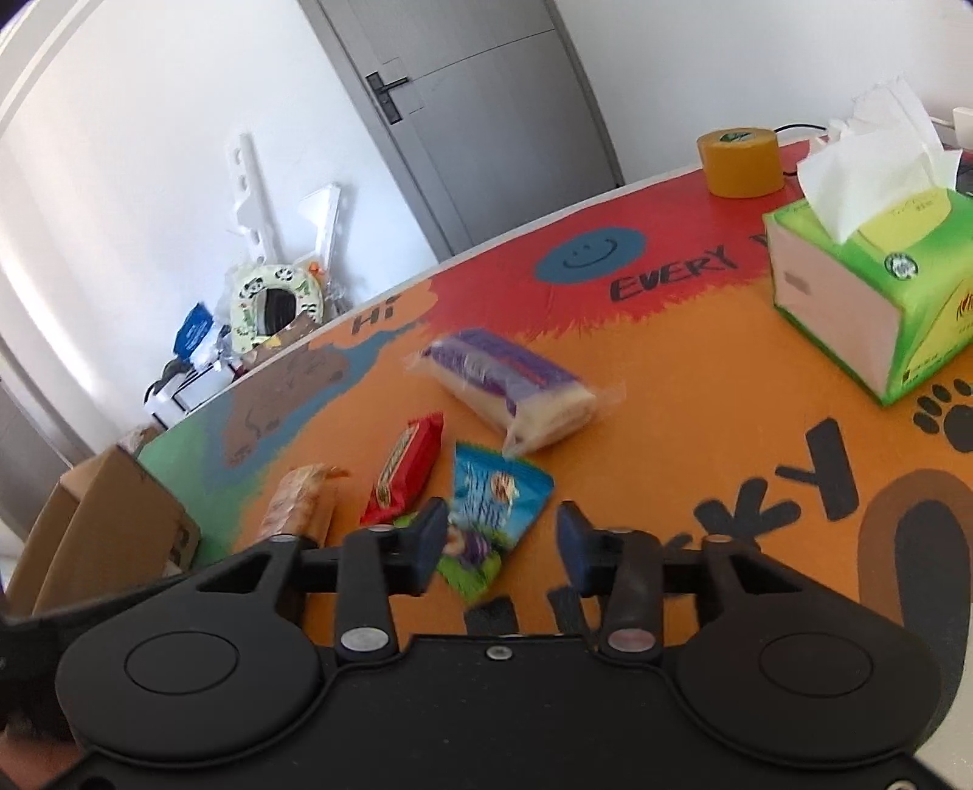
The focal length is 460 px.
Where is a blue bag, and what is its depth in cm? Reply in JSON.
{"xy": [493, 499], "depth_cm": 18.7}
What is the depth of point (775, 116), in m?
0.651
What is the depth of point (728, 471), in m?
0.169
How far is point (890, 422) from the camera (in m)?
0.142
